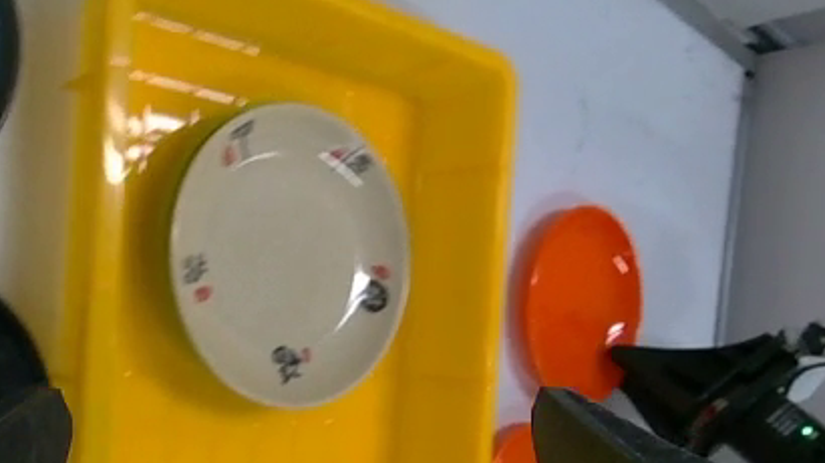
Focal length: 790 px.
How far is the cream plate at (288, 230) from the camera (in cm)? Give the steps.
Physical span: about 15.2 cm
Edges: (289, 105), (289, 405)
Apparent span = 405 - 105 = 300 px
Distance = focal length * physical span / apparent span = 790 * 15.2 / 300 = 40.0 cm
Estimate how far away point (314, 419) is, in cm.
44.2
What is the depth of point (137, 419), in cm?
37.2
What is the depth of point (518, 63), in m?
0.545
